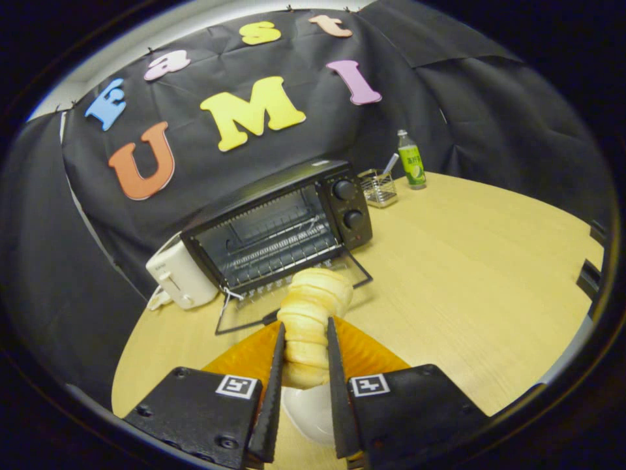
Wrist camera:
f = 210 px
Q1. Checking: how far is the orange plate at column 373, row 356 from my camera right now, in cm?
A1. 8.6 cm

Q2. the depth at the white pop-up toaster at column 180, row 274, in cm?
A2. 38.7 cm

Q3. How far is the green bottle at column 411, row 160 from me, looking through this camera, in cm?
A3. 53.0 cm

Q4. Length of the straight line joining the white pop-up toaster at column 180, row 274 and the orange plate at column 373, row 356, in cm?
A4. 43.5 cm

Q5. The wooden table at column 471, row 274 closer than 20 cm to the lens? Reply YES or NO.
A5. NO

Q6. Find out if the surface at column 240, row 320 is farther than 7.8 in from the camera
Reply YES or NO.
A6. YES

